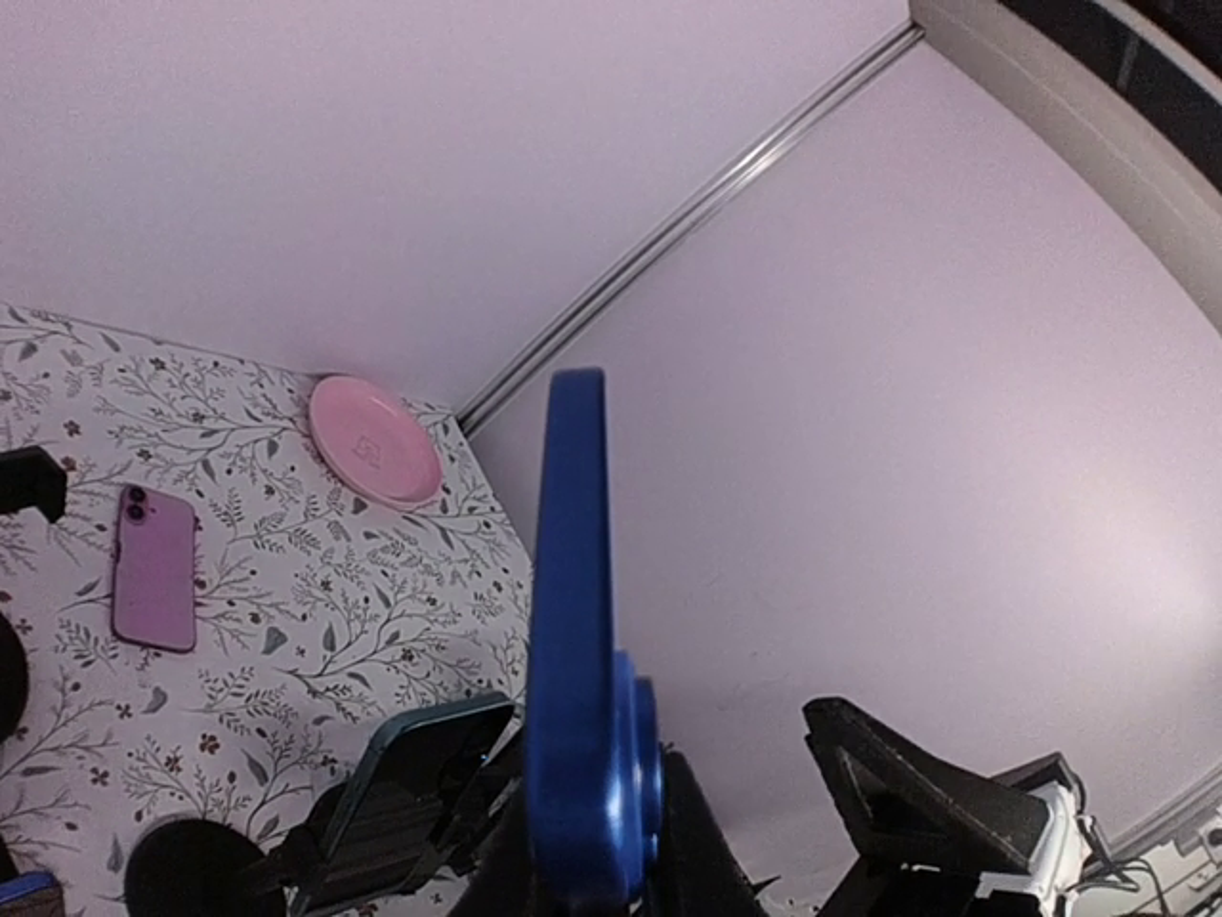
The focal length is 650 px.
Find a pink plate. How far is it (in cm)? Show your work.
Location: (367, 434)
Edge pixels: (319, 382), (422, 501)
Apparent size = sqrt((422 - 319)**2 + (501 - 382)**2) = 157 px
Actual size ~ 19.2 cm
Distance from the camera = focal length * actual size / apparent size = 650 * 19.2 / 157 = 79.5 cm
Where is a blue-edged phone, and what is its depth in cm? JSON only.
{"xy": [379, 822], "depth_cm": 21.7}
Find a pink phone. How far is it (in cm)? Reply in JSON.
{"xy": [155, 562], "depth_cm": 43.0}
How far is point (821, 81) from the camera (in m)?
0.79
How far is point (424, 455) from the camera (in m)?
0.83
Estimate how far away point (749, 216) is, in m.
0.86
